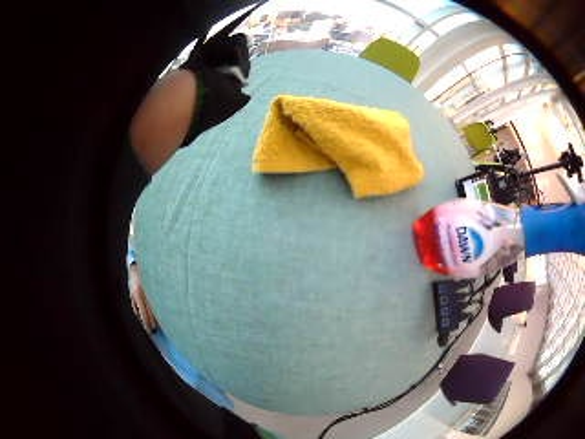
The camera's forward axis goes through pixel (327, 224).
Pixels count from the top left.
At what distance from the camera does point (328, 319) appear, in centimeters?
Depth: 13.0 cm.
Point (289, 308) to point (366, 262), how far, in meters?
0.097 m or so.
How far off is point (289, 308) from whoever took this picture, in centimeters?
I'd estimate 12.4 cm.
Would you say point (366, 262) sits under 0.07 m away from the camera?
No
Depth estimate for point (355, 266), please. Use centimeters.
The camera is 14.9 cm from point (355, 266).
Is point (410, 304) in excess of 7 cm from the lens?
Yes
